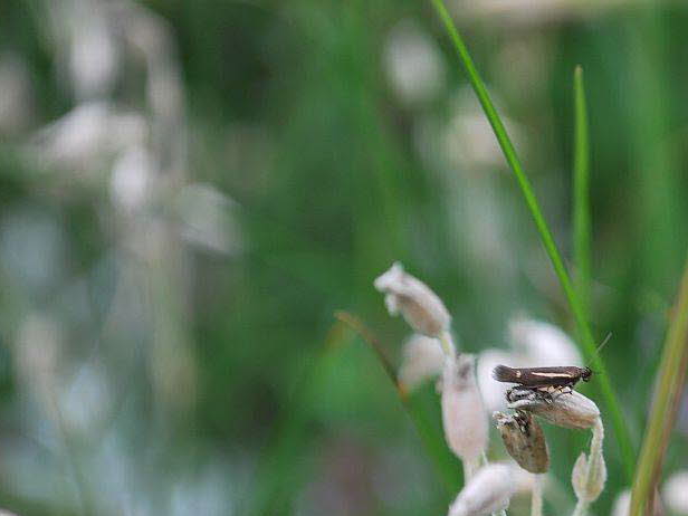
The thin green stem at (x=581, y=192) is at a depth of 6.6 inches.
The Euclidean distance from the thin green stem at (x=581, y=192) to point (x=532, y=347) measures 0.8 inches.
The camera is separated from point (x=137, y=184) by 7.9 inches.
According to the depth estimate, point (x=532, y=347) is 7.0 inches from the camera.
